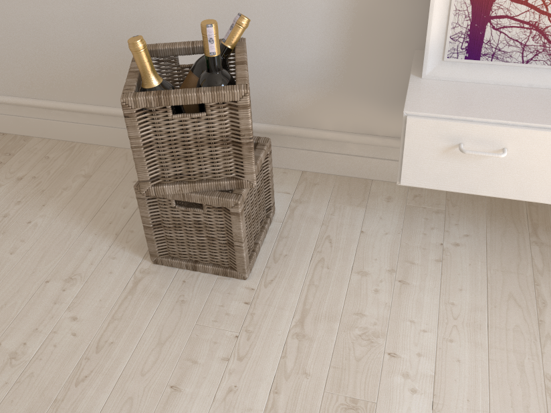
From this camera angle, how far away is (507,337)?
138cm

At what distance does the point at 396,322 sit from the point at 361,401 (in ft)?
0.75

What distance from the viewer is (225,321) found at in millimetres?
1451

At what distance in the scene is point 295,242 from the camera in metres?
1.65

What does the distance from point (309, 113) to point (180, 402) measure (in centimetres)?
90

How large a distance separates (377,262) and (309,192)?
349mm

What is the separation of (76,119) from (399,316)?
1283 millimetres

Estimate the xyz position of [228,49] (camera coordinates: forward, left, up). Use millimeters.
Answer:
(1392, 113, 378)

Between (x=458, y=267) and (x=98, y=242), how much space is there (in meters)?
0.99

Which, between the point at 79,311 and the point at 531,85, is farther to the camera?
the point at 79,311

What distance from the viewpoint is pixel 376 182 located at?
6.03 ft

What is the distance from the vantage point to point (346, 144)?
1.80 metres

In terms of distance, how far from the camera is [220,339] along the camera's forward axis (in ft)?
4.63

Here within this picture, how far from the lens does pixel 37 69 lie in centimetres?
195

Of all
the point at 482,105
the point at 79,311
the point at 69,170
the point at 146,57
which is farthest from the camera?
the point at 69,170

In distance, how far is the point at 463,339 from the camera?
1.38 metres

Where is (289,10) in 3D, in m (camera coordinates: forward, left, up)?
(1.58, -0.04, 0.54)

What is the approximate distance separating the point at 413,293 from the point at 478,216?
362 millimetres

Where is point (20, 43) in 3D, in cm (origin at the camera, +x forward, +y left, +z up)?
(189, 84, 54)

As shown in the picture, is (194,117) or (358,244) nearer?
(194,117)

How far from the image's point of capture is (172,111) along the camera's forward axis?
1299mm

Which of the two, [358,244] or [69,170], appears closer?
[358,244]

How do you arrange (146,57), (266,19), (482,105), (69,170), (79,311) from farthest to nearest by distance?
(69,170)
(266,19)
(79,311)
(482,105)
(146,57)
